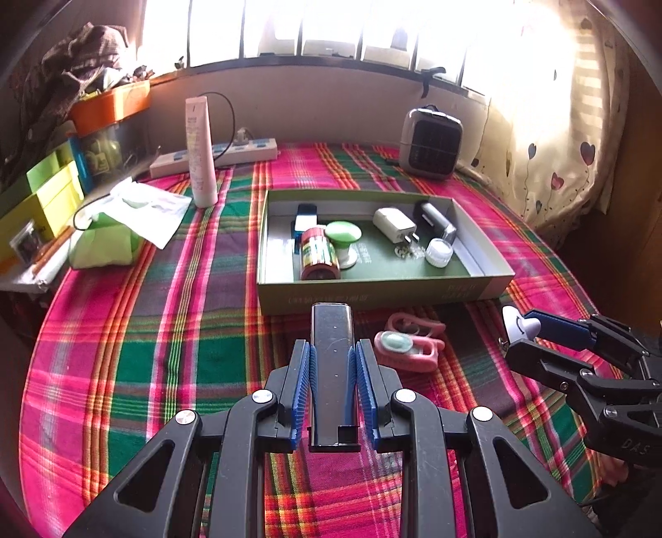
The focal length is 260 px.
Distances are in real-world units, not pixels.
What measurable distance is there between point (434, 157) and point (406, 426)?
1.552 ft

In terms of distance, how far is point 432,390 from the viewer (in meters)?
0.162

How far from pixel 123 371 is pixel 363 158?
526mm

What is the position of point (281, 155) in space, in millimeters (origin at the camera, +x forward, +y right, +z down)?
(456, -96, -250)

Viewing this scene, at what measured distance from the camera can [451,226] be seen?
26.4cm

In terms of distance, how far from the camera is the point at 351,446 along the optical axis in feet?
0.306

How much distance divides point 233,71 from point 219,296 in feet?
1.851

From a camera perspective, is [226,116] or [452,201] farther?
[226,116]

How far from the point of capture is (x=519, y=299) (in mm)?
235

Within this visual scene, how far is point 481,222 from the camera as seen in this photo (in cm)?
34.8

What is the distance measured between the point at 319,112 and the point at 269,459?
0.646 meters

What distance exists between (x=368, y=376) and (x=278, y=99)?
24.58 inches

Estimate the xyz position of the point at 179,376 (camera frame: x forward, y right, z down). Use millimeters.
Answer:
(150, -107, 68)

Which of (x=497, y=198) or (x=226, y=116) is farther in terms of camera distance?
(x=226, y=116)

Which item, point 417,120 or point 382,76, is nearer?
point 417,120

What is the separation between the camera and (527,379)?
0.545ft

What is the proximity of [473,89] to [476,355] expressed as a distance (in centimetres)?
72.7

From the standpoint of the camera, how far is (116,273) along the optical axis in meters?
0.207

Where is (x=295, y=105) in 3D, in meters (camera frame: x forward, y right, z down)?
(0.498, -0.082, -0.418)

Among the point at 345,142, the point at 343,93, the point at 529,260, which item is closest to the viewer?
the point at 529,260

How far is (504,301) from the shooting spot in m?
0.230

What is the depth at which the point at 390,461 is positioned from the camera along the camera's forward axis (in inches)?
4.95

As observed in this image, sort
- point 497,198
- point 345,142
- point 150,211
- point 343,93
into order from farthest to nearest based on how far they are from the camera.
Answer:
1. point 345,142
2. point 343,93
3. point 497,198
4. point 150,211
